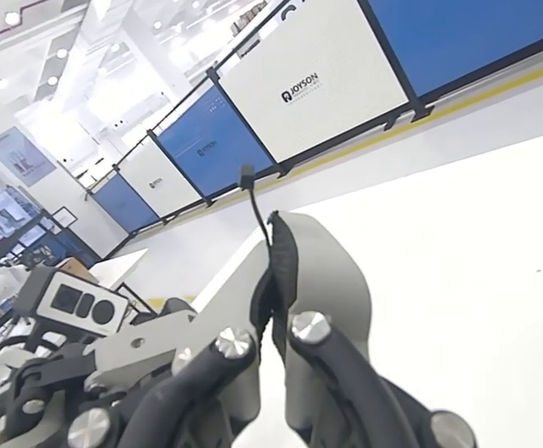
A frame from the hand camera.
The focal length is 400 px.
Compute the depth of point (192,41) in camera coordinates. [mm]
The depth is 6371 mm.
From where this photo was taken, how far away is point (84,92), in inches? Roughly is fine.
I'd say 238 in.
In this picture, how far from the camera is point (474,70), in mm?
Close to 2085 mm.
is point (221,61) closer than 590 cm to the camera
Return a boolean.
True
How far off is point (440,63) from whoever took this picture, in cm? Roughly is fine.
Approximately 214 cm.
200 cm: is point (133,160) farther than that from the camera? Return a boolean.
True
